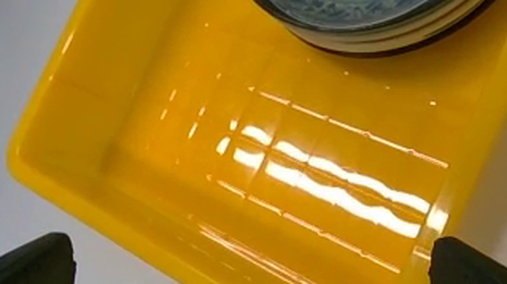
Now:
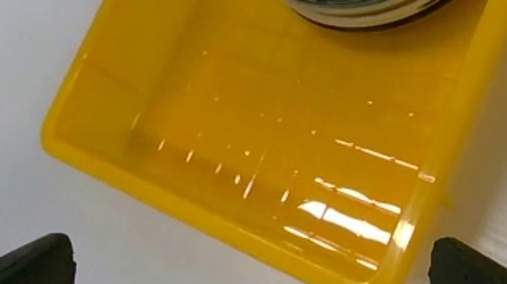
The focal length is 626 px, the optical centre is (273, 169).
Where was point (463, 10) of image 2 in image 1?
[472, 36]
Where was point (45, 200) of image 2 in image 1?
[16, 214]
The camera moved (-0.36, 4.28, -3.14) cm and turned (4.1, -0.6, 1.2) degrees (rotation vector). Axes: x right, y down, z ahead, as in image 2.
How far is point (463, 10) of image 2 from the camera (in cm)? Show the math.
In image 1: (472, 36)
Lens distortion: small
Corrected for the turn = (472, 36) rotated by (-4.1, 0.6, -1.2) degrees = (474, 78)
Shift in y = 78 - 10 = 68 px
Pixels from centre = 78 - 169 = -91 px
Depth = (focal length · move down - pixels from centre · move ahead) / shift = (626 · 4.28 - (-91) · (-3.14)) / 68 = (2679.28 - 285.74) / 68 = 2393.54 / 68 = 35.2 cm
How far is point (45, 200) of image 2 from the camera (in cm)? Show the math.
In image 1: (16, 214)
Lens distortion: small
Corrected for the turn = (16, 214) rotated by (-4.1, 0.6, -1.2) degrees = (23, 264)
Shift in y = 264 - 200 = 64 px
Pixels from centre = 264 - 169 = 95 px
Depth = (focal length · move down - pixels from centre · move ahead) / shift = (626 · 4.28 - 95 · (-3.14)) / 64 = (2679.28 - (-298.3)) / 64 = 2977.58 / 64 = 46.5 cm
